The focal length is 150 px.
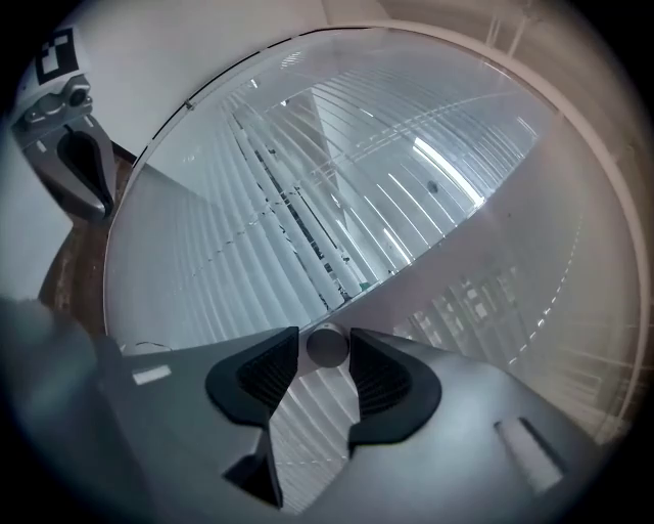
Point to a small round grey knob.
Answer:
(325,346)

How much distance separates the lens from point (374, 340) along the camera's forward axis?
7.5 cm

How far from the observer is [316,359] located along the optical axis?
103 mm
